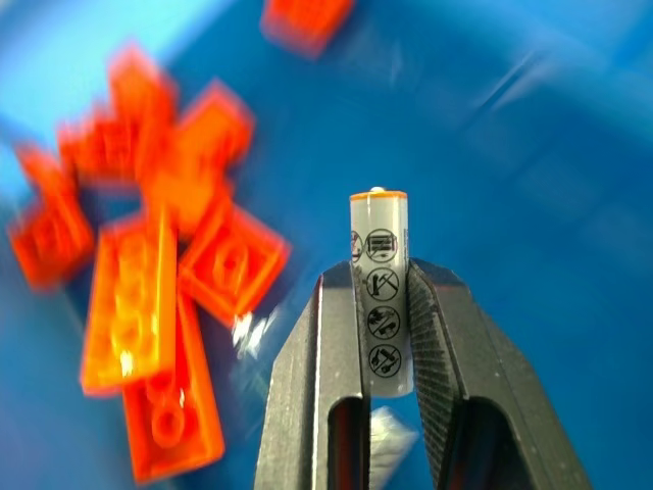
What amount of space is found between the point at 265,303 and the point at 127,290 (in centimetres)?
5.3

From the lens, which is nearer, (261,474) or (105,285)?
(261,474)

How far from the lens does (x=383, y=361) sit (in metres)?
0.094

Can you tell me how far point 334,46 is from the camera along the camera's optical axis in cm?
18.8

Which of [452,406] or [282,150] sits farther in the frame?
[282,150]

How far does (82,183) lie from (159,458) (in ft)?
0.438

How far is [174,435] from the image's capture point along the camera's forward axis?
0.140 m

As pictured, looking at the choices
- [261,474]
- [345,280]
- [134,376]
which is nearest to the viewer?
[261,474]

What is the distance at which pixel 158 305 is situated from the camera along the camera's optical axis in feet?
0.475

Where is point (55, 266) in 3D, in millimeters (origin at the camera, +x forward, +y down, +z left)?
(176, 10, 117)

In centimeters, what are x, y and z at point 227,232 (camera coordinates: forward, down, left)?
(16.4, -0.5, 3.8)

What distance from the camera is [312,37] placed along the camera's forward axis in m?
0.190

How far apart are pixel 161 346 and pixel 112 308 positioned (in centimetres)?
2.8

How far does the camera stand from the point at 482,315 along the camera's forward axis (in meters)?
0.072

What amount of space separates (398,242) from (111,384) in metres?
0.111

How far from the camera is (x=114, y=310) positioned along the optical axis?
0.150 metres

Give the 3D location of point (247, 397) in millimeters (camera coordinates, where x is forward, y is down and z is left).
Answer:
(151, 58, 28)

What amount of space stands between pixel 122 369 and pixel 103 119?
0.113 m

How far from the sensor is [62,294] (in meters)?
0.177

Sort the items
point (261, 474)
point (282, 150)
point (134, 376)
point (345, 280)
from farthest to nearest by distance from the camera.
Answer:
point (282, 150) → point (134, 376) → point (345, 280) → point (261, 474)

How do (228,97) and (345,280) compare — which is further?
(228,97)

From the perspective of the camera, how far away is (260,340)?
157 millimetres

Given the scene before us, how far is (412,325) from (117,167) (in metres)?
0.149
